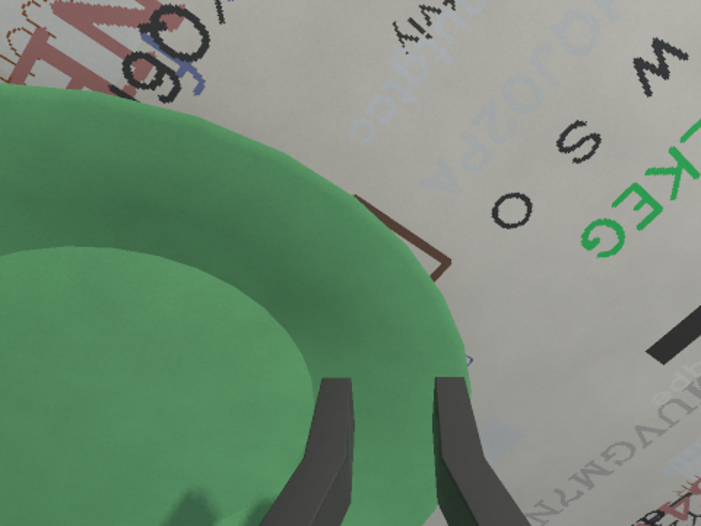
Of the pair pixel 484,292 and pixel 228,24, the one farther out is pixel 484,292.
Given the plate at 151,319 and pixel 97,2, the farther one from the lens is the plate at 151,319.
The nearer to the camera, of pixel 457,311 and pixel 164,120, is pixel 164,120.
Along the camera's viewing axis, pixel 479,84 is 15cm out.
